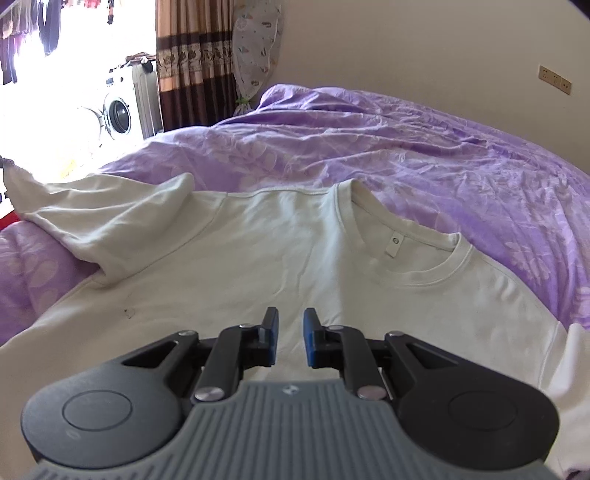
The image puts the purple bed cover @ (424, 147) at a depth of 53cm.
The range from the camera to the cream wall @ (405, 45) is 120cm.
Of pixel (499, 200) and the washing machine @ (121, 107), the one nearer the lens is pixel (499, 200).
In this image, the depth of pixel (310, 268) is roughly 28cm.
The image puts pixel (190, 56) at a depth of 117cm.
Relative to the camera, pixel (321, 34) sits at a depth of 138cm.
